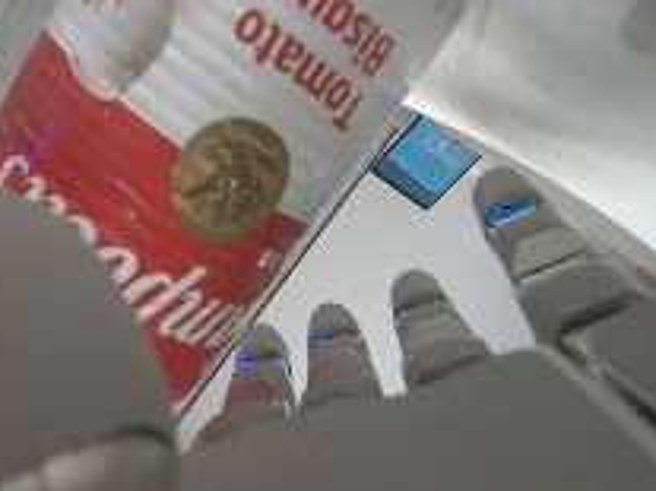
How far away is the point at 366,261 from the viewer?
2491 millimetres

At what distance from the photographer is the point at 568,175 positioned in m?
0.186

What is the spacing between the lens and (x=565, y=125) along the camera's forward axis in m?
0.163

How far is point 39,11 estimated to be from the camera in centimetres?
110.7
